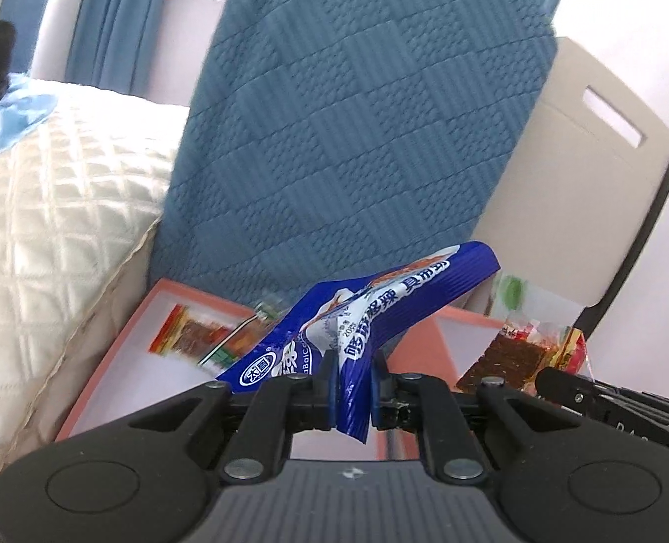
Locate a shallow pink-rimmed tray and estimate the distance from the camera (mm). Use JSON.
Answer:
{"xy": [140, 378], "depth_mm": 366}

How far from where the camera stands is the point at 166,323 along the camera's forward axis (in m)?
0.421

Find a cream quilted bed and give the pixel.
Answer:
(33,234)

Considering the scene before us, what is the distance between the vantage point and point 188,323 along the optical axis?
43.0cm

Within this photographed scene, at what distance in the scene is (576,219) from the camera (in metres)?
0.428

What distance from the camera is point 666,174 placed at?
38.3cm

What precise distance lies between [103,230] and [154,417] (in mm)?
343

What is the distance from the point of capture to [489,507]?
4.7cm

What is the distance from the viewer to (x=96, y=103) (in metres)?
0.492

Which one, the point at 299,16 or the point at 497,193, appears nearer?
the point at 299,16

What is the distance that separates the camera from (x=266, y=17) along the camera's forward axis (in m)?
0.255

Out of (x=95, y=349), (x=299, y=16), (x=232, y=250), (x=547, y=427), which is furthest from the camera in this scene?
(x=232, y=250)

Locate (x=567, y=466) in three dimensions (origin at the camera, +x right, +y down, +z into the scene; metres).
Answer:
(0.044, 0.037, 0.051)

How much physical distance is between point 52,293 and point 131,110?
0.426 m

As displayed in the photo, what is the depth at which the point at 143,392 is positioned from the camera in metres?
0.355

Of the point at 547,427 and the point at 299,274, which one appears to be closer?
the point at 547,427

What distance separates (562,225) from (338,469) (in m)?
0.503

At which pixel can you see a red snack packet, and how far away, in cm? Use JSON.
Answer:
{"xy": [192, 338], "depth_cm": 41.8}

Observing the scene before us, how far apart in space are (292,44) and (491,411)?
315 mm

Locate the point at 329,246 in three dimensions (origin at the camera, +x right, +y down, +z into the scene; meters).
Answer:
(-0.005, -0.028, 0.406)
